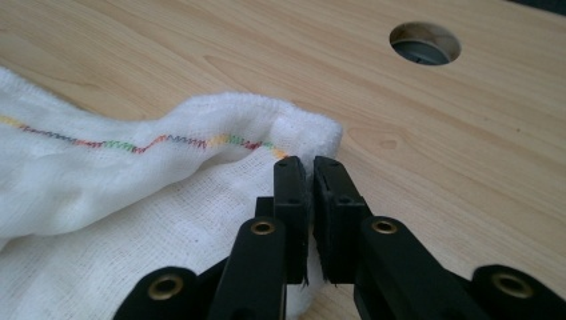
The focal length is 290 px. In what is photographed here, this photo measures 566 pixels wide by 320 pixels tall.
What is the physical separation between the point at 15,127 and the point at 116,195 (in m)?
0.085

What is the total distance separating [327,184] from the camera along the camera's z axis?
0.276 feet

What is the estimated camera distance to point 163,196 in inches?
4.99

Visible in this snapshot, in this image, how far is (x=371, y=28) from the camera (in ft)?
0.720

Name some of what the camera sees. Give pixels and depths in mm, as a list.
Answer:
- cloth (220, 120): 134 mm

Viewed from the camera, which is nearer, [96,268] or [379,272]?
[379,272]

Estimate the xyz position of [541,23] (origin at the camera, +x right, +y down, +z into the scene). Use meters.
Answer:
(0.196, -0.104, 0.219)

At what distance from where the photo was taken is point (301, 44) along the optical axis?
0.693 feet

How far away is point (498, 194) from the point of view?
147 mm

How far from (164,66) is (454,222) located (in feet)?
0.661

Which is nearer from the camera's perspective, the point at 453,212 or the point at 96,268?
the point at 96,268

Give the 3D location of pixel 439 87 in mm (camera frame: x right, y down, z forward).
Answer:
(102, -47, 186)

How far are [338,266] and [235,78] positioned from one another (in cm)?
15.2

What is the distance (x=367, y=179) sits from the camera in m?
0.153

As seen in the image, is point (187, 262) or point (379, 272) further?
point (187, 262)

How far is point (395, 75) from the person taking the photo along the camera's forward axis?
0.193 m

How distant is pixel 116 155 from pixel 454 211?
162 millimetres

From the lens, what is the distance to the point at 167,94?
0.618 feet
